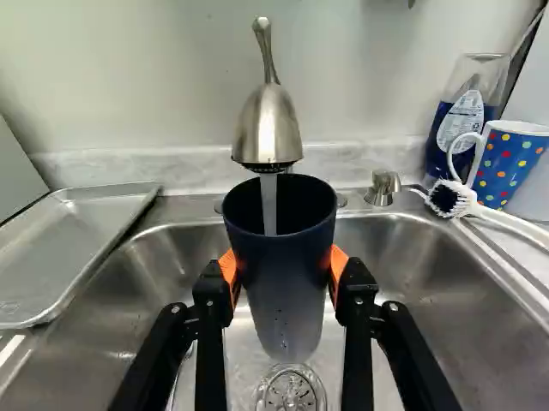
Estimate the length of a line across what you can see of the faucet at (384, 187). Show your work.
True span ≈ 6.6 cm
Endpoints: (378, 205), (390, 171)
Apparent span = sqrt((390 - 378)^2 + (205 - 171)^2) = 36 px
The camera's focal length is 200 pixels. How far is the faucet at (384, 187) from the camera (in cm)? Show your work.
Depth = focal length * true span / apparent span = 200 * 6.6 / 36 = 36.7 cm
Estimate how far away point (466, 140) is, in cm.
34.8
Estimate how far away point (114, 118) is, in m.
0.396
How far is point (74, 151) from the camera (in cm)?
41.9
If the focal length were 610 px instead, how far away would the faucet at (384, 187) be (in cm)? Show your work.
Depth = focal length * true span / apparent span = 610 * 6.6 / 36 = 111.8 cm
